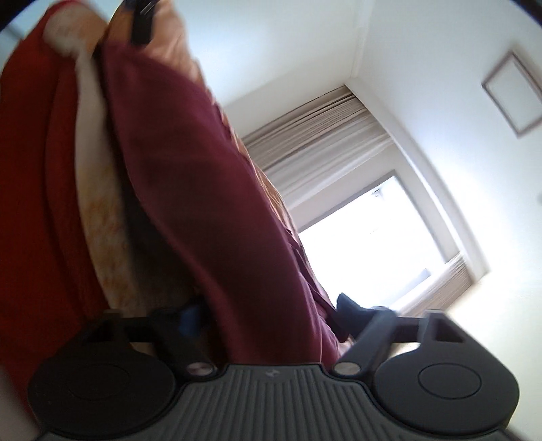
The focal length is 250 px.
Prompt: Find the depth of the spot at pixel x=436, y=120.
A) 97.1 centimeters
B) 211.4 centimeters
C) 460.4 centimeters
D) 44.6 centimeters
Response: B) 211.4 centimeters

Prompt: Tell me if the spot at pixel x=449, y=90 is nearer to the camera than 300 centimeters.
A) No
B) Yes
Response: B) Yes

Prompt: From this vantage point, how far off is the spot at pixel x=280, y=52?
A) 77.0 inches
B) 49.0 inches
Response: A) 77.0 inches

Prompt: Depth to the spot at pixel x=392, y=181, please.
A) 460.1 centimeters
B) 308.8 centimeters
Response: B) 308.8 centimeters

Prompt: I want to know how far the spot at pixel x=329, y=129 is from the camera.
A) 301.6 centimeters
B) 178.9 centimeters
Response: A) 301.6 centimeters

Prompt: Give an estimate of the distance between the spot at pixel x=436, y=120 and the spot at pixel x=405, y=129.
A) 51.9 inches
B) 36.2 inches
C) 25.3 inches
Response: C) 25.3 inches

